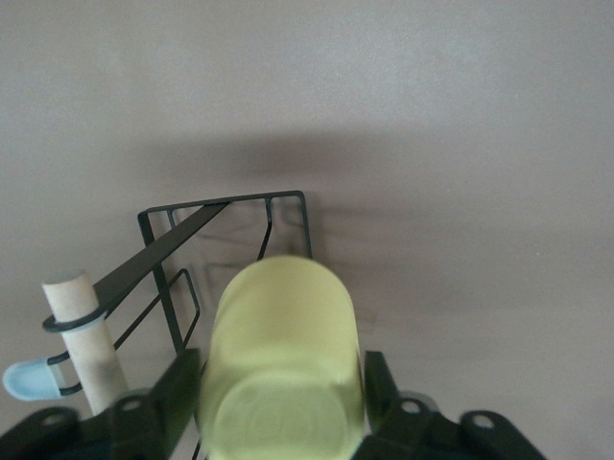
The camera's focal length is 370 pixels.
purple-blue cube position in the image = Not in frame
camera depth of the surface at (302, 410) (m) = 0.121
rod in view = Yes
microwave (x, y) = Not in frame
